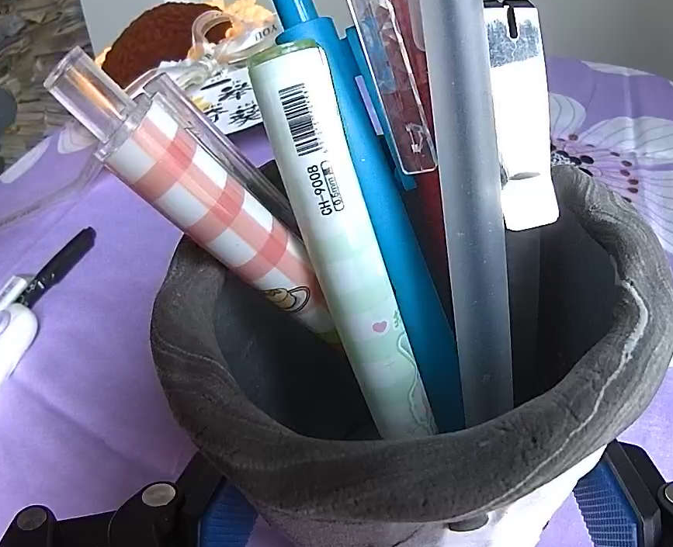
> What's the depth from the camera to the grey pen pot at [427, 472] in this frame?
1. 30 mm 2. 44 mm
2. 44 mm
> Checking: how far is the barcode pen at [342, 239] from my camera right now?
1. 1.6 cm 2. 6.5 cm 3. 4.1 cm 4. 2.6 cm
2. 6.5 cm
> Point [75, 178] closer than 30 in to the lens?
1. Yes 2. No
1. Yes
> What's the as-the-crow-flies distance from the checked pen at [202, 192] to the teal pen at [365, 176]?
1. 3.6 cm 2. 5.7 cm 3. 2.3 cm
3. 2.3 cm
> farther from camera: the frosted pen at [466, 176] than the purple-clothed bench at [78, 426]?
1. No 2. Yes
1. No
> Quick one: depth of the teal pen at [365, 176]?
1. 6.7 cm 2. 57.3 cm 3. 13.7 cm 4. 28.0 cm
1. 6.7 cm
